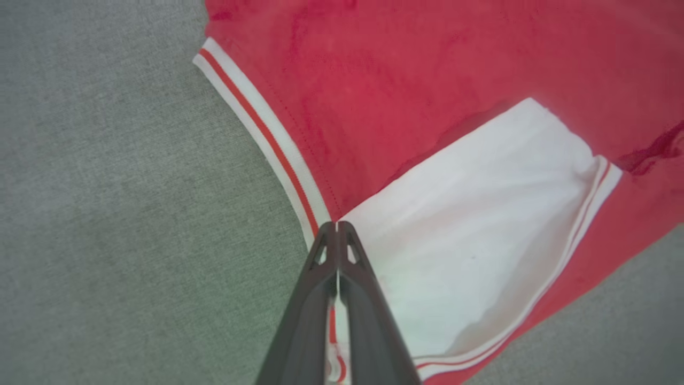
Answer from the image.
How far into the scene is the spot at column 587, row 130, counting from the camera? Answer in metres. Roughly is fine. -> 0.14 m from the camera.
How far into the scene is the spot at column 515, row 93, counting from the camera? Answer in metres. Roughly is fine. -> 0.14 m from the camera.
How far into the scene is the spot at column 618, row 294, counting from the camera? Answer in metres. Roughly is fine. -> 0.16 m from the camera.
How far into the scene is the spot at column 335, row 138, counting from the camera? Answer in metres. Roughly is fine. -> 0.13 m from the camera.
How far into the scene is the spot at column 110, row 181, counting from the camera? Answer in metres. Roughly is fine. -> 0.13 m from the camera.
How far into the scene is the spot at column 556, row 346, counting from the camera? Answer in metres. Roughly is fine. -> 0.16 m from the camera.
